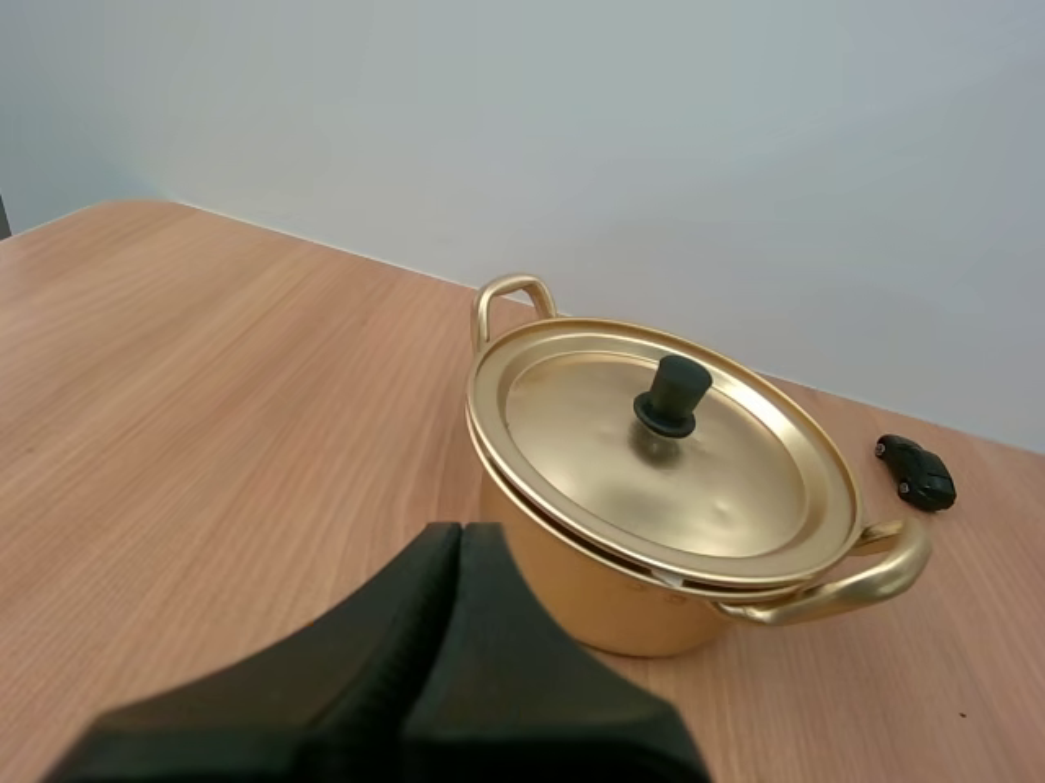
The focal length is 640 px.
(1) Could you tell me the width of the pot? (in mm)
Solution: 144 millimeters.
(2) If you stretched a string from the small black toy car at pixel <920, 472> straight to the lid at pixel <730, 493>, how long would it be? (in mm)
Solution: 235 millimeters.
(3) Which is further into the scene, the pot or the small black toy car?
Solution: The small black toy car.
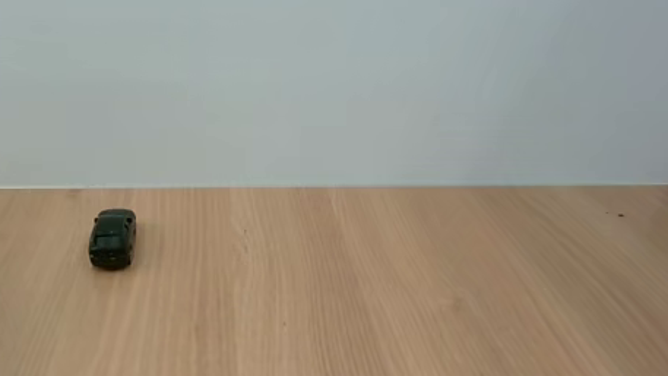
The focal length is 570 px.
(4) Could you tell me the width of the small black toy car? (in mm)
Solution: 30 millimeters.
